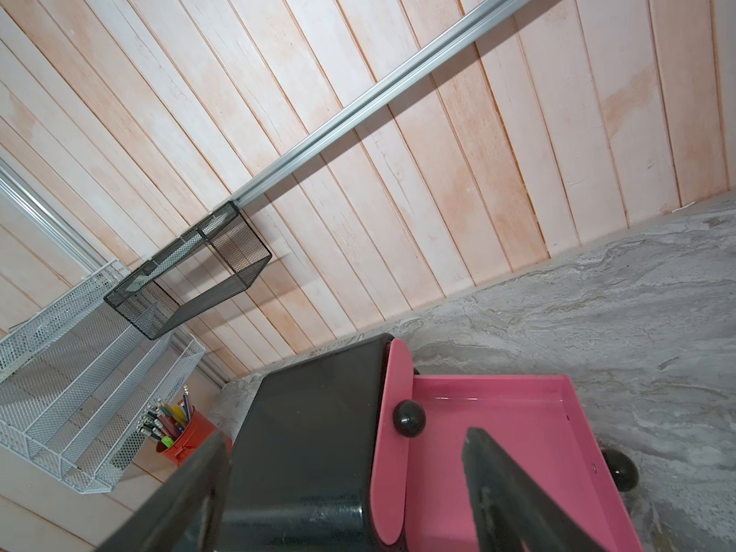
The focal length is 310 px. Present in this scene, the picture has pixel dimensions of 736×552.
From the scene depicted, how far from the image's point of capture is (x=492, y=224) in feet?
1.91

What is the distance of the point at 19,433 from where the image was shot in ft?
1.58

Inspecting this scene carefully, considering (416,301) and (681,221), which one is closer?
(681,221)

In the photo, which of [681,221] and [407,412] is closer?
[407,412]

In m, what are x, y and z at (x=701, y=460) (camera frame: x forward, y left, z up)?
(0.299, -0.299, -0.154)

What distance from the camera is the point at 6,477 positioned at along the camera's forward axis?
1.685 ft

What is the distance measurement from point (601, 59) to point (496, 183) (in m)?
0.19

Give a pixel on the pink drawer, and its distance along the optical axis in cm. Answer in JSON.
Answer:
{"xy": [500, 420], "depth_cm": 36.9}

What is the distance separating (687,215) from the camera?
48.6cm

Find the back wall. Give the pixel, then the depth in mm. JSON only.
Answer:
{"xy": [356, 167], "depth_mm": 573}

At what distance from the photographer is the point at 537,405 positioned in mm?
370

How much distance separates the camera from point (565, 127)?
19.06 inches

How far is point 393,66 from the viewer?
479mm

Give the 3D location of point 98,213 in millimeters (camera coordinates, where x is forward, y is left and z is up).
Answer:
(685, 638, 137)

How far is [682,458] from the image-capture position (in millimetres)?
305

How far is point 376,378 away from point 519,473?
25.3 cm

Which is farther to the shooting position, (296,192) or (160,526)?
(296,192)

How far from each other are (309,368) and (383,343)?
4.28 inches

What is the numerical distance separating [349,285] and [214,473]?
0.63m
